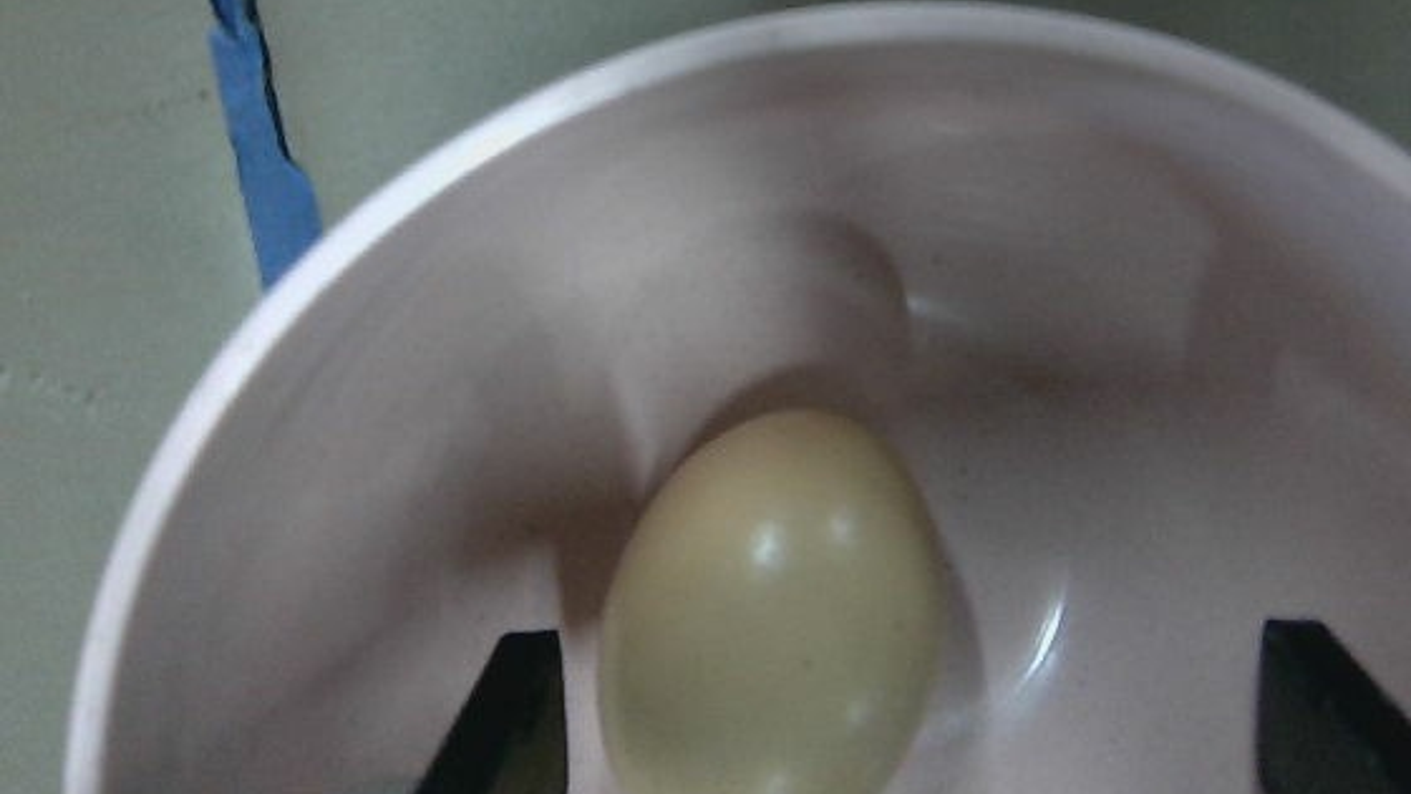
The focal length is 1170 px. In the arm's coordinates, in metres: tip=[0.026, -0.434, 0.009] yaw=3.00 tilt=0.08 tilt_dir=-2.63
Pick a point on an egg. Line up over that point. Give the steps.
Egg: at (769, 638)
Spot straight below the gripper: (903, 660)
Error right in the picture ≈ -0.019 m
Error up in the picture ≈ 0.010 m
Picture right, in the arm's axes = (cos(yaw), sin(yaw)) = (cos(3.00), sin(3.00)) = (-0.990, 0.141)
Picture up, in the arm's axes = (-sin(yaw), cos(yaw)) = (-0.141, -0.990)
Move = error right * picture right + error up * picture up = -0.019 * (-0.990, 0.141) + 0.010 * (-0.141, -0.990) = (0.017, -0.013) m
Goal = tip + move = (0.026, -0.434) + (0.017, -0.013) = (0.043, -0.447) m
Length of the move = sqrt(0.017^2 + (-0.013)^2) = 0.021 m
Lined up before moving (within 0.02 m)? 0.021 >= 0.02, so no
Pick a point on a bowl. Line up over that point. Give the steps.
Bowl: at (1205, 374)
Spot straight below the gripper: (903, 660)
Error right in the picture ≈ 0.038 m
Error up in the picture ≈ 0.040 m
Picture right, in the arm's axes = (cos(yaw), sin(yaw)) = (cos(3.00), sin(3.00)) = (-0.990, 0.141)
Picture up, in the arm's axes = (-sin(yaw), cos(yaw)) = (-0.141, -0.990)
Move = error right * picture right + error up * picture up = 0.038 * (-0.990, 0.141) + 0.040 * (-0.141, -0.990) = (-0.043, -0.034) m
Goal = tip + move = (0.026, -0.434) + (-0.043, -0.034) = (-0.017, -0.468) m
Length of the move = sqrt((-0.043)^2 + (-0.034)^2) = 0.055 m
Lined up before moving (within 0.02 m)? 0.055 >= 0.02, so no
